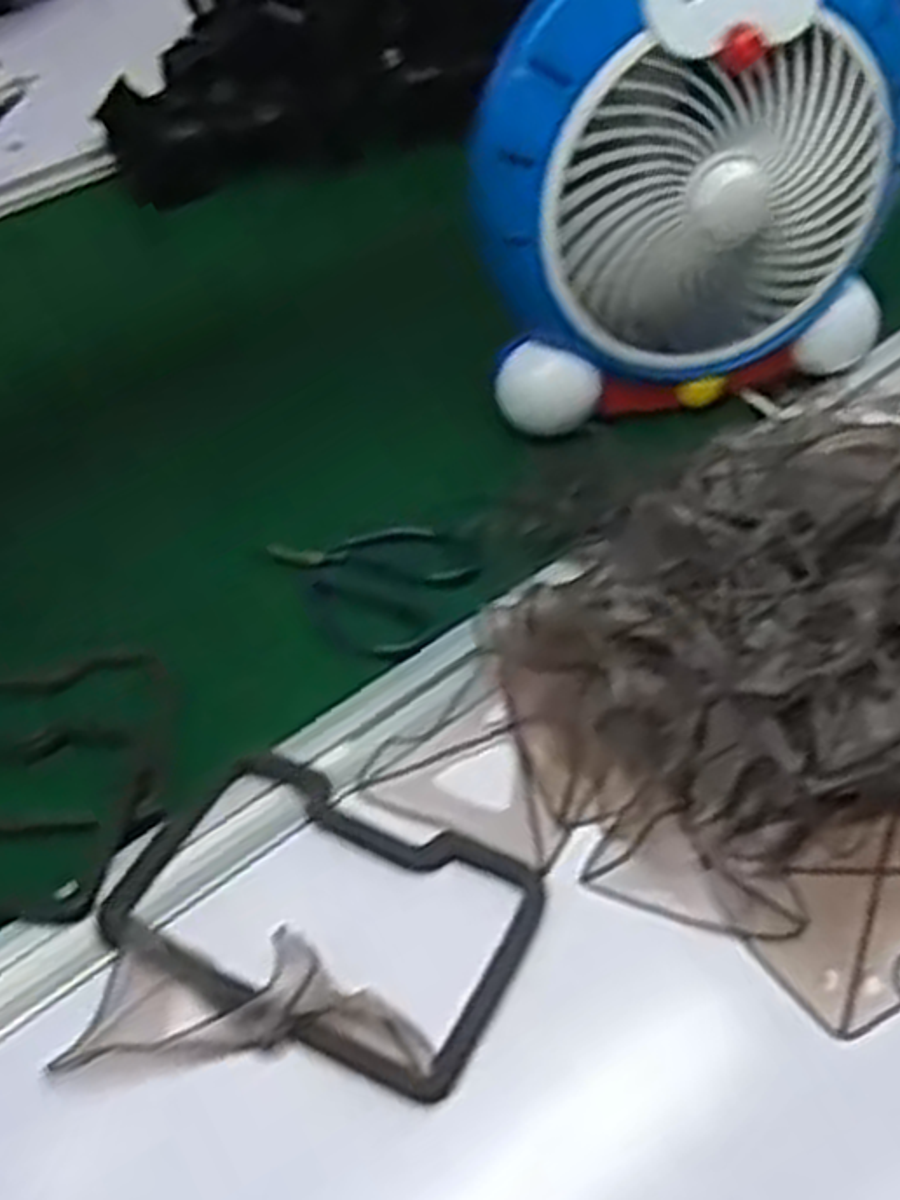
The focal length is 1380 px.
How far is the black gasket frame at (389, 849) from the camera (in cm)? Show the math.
Endpoints: (153, 835), (503, 997)
Real size ≈ 14.6 cm
Size in the image = √((503 − 153)² + (997 − 835)²) = 386 px
Depth = focal length × real size / size in the image = 1380 × 14.6 / 386 = 52.2 cm
